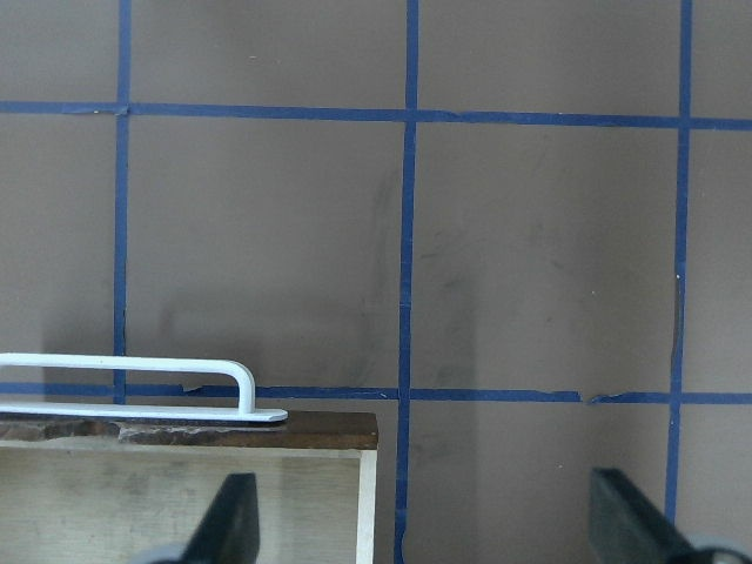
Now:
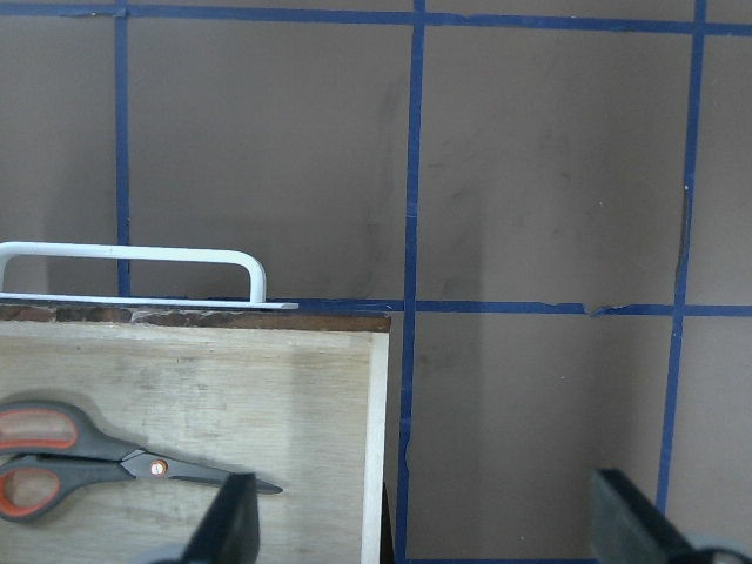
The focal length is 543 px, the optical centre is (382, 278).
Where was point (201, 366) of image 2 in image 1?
[190, 470]
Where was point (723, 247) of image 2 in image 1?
[717, 334]
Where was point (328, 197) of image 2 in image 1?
[322, 287]
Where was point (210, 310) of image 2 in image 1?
[198, 427]
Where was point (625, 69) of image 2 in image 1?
[613, 162]
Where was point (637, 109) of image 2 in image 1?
[626, 200]
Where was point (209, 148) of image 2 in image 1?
[206, 240]
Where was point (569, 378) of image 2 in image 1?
[566, 468]
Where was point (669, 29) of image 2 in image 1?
[655, 124]
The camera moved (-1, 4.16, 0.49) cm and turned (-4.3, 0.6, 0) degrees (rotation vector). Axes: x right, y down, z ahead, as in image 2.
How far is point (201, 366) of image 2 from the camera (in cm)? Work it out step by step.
Same point in image 1: (190, 470)
Lens distortion: small
Without the rotation = (190, 470) rotated by (4.3, -0.6, 0) degrees = (188, 426)
Shift in y = 426 - 366 = 60 px
Pixels from centre = 426 - 278 = 148 px
Depth = (focal length * move down - pixels from centre * move ahead) / shift = (543 * 4.16 - 148 * 0.49) / 60 = (2258.88 - 72.52) / 60 = 2186.36 / 60 = 36.4 cm
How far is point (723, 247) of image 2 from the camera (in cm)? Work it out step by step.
Same point in image 1: (717, 334)
Lens distortion: small
Without the rotation = (717, 334) rotated by (4.3, -0.6, 0) degrees = (708, 293)
Shift in y = 293 - 247 = 46 px
Pixels from centre = 293 - 278 = 15 px
Depth = (focal length * move down - pixels from centre * move ahead) / shift = (543 * 4.16 - 15 * 0.49) / 46 = (2258.88 - 7.35) / 46 = 2251.53 / 46 = 48.9 cm
